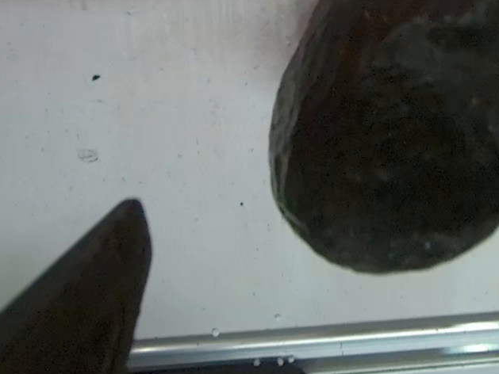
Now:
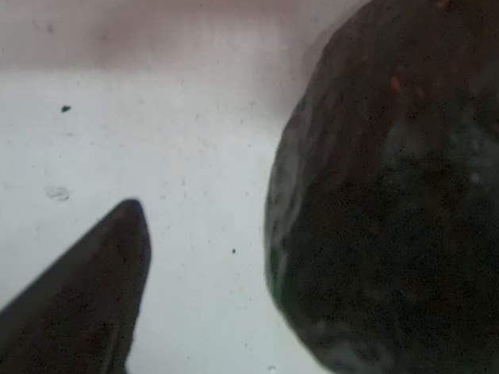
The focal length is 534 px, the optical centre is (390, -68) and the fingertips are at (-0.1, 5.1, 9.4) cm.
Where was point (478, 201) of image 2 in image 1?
[431, 95]
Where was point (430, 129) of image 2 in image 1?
[394, 45]
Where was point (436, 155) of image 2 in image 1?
[398, 63]
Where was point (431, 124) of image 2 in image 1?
[394, 41]
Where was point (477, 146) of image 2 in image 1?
[429, 55]
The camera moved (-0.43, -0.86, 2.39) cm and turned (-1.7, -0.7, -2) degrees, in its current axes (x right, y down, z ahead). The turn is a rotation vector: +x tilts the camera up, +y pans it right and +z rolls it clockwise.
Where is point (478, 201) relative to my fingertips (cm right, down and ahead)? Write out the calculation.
Match in image 1: (431, 95)
Lens distortion: small
Without the rotation = (431, 95) rotated by (1.7, 0.7, 2) degrees = (432, 79)
Disparity in y = 79 - 201 = -122 px
Pixels from centre = 79 - (-68) = 147 px
Depth = (focal length * move down - pixels from centre * move ahead) / disparity = (534 * (-0.86) - 147 * 2.39) / (-122) = (-459.24 - 351.33) / (-122) = -810.57 / (-122) = 6.6 cm
Right of the camera ~ 1.1 cm
Down from the camera ~ 3.1 cm
From the fingertips = (right, down, depth) - fingertips = (1.1, 3.1, 6.6) - (-0.1, 5.1, 9.4) = (1.2, -2.0, -2.8) cm
Between the fingers? no
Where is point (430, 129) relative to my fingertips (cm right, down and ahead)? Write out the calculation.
Match in image 1: (394, 45)
Lens distortion: small
Without the rotation = (394, 45) rotated by (1.7, 0.7, 2) degrees = (397, 29)
Disparity in y = 29 - 129 = -100 px
Pixels from centre = 29 - (-68) = 97 px
Depth = (focal length * move down - pixels from centre * move ahead) / disparity = (534 * (-0.86) - 97 * 2.39) / (-100) = (-459.24 - 231.83) / (-100) = -691.07 / (-100) = 6.9 cm
Right of the camera ~ 0.5 cm
Down from the camera ~ 2.4 cm
From the fingertips = (right, down, depth) - fingertips = (0.5, 2.4, 6.9) - (-0.1, 5.1, 9.4) = (0.6, -2.7, -2.5) cm
Between the fingers? no
